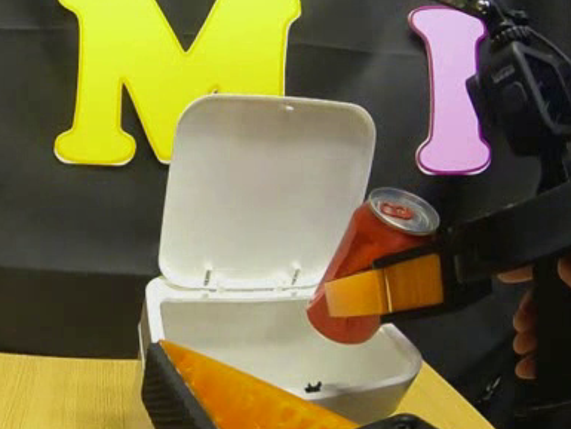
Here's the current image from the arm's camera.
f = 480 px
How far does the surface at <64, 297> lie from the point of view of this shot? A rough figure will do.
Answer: 60 centimetres
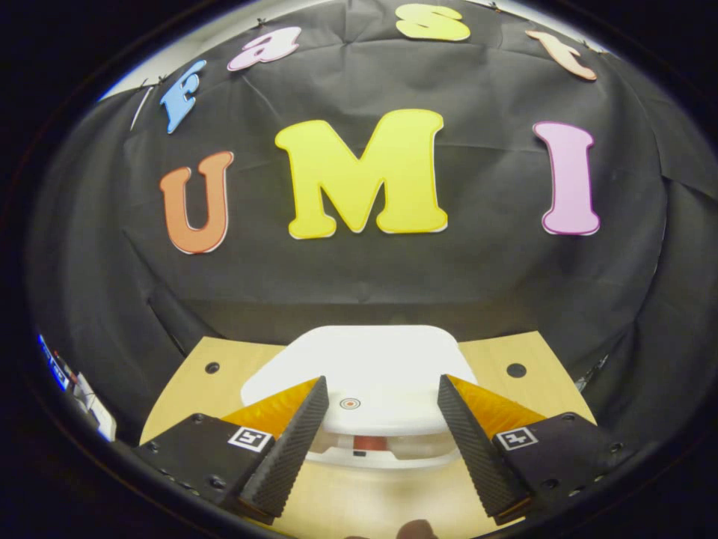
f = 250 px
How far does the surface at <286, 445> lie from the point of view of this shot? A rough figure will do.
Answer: 7 centimetres
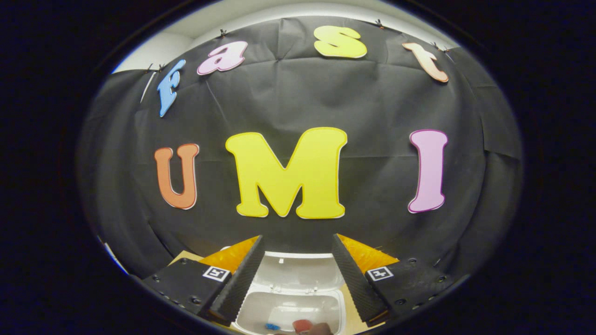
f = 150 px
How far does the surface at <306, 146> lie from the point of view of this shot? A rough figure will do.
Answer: 39 centimetres
